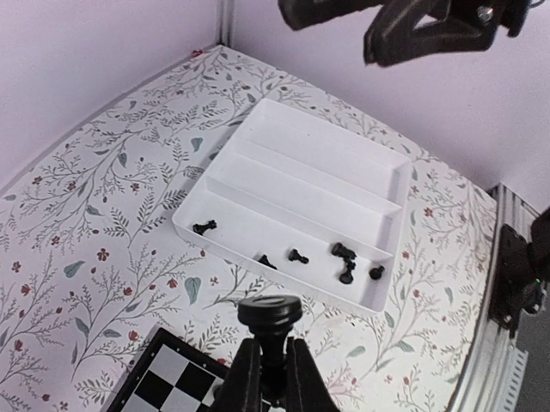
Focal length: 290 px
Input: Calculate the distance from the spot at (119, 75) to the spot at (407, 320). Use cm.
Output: 63.0
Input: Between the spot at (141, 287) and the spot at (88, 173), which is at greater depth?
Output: spot at (88, 173)
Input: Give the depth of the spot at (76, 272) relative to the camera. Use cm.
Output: 30.2
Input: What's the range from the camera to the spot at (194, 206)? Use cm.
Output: 37.1
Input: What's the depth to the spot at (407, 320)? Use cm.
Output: 32.6
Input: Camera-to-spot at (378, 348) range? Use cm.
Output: 30.4
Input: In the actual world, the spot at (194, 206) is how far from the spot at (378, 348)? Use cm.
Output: 29.1
